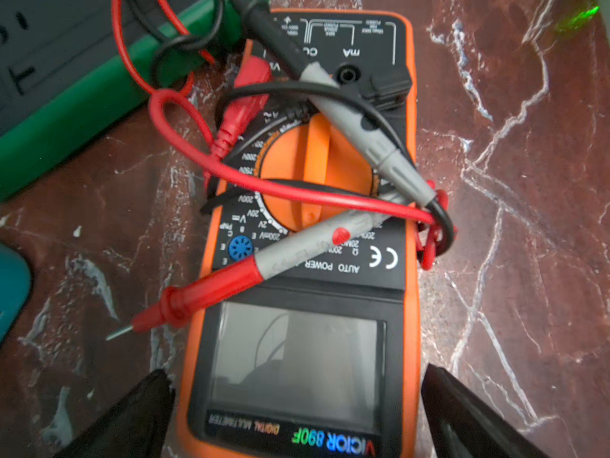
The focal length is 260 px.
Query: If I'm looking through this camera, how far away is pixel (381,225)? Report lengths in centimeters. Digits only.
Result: 9.3
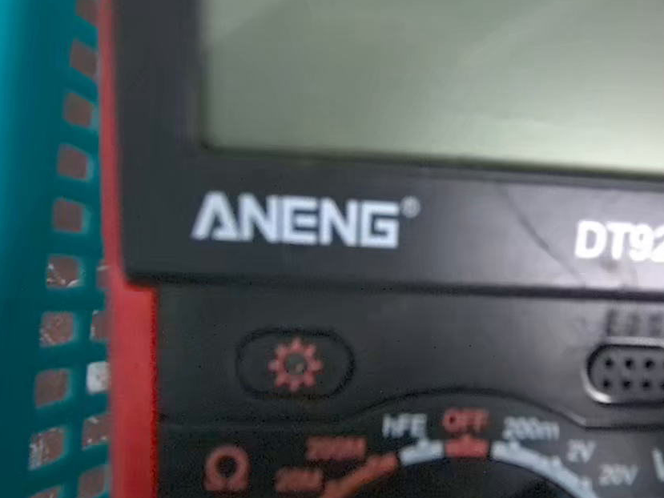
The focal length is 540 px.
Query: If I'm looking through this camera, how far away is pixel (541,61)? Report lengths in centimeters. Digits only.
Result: 5.6
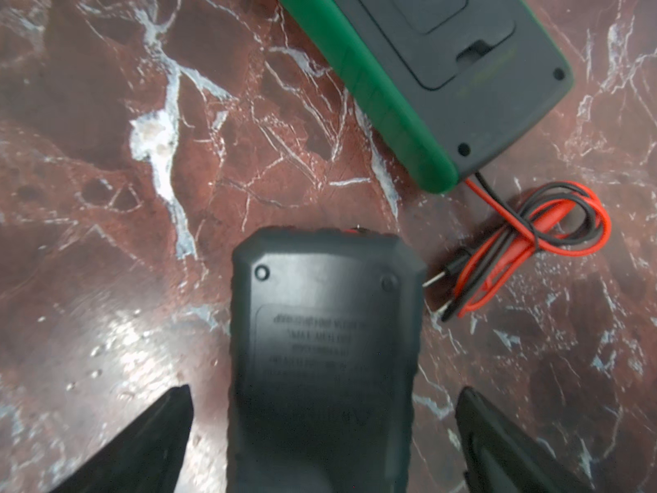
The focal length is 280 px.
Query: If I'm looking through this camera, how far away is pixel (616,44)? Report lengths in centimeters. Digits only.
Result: 18.3
